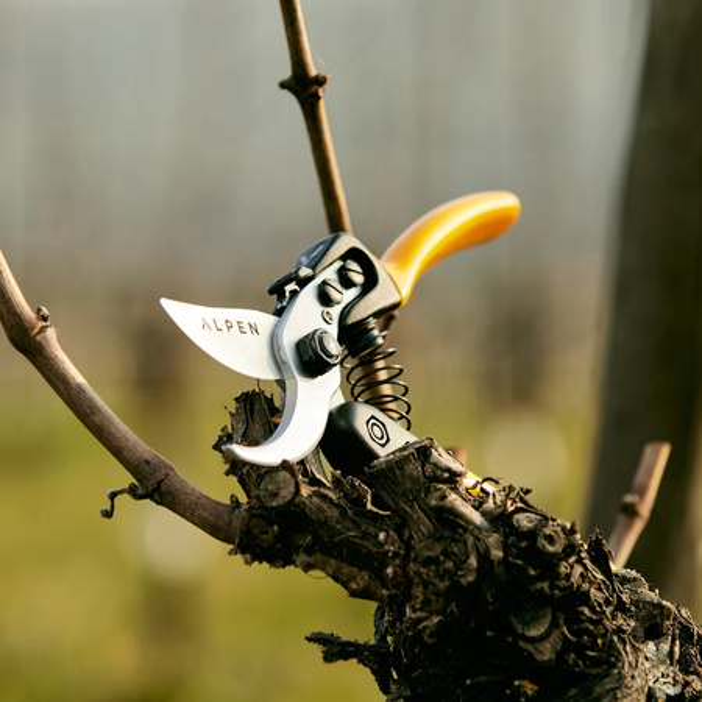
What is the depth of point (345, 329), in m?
1.16
